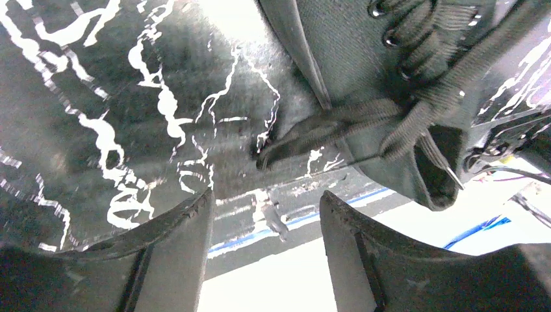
Input: Length of the straight line joining the spot at pixel (275, 136) and the spot at pixel (453, 130)? Use cm. Return JSON.
Output: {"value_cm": 10.1}
Input: What's the spatial distance between the spot at pixel (23, 99) and the spot at pixel (247, 34)? Use cm. Return JSON.
Output: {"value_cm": 9.7}
Input: Camera-to-spot at pixel (453, 130) range? Use cm. Return JSON.
Output: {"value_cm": 14.9}
Input: Estimate the distance from the camera to the spot at pixel (247, 34). Use cm. Return JSON.
Output: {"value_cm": 13.0}
